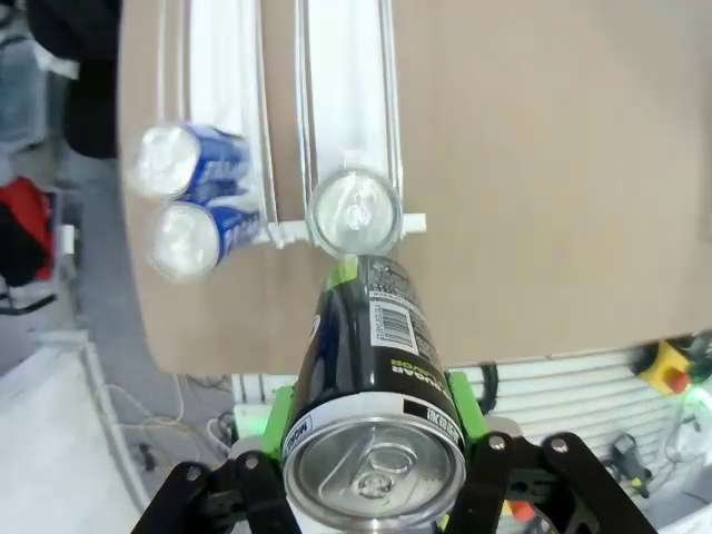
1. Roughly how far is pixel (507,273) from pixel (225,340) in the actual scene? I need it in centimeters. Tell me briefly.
Close to 30.6 cm.
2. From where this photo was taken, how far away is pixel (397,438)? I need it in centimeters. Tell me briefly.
Somewhere near 10.7 cm.
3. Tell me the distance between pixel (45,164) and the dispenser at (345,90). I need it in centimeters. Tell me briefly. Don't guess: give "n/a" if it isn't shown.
roughly 153.4 cm
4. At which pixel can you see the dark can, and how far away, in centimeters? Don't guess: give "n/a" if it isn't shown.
(366,334), 13.8 cm
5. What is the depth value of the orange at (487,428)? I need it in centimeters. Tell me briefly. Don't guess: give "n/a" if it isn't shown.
n/a
